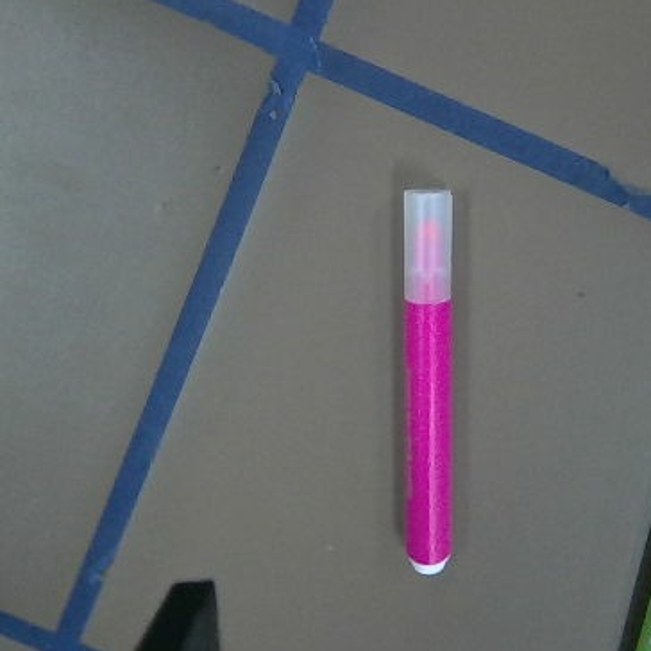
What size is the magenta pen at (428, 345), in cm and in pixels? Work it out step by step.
True span ≈ 13.2 cm
Edge pixels: (428, 190), (428, 573)
Span in the image = 573 − 190 = 383 px
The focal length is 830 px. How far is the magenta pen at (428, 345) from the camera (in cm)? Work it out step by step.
Depth = focal length × true span / span in the image = 830 × 13.2 / 383 = 28.6 cm
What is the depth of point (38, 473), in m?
0.30
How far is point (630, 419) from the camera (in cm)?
28.3
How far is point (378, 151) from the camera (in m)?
0.27
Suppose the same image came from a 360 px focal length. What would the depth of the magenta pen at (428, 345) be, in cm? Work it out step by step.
Depth = focal length × true span / span in the image = 360 × 13.2 / 383 = 12.4 cm
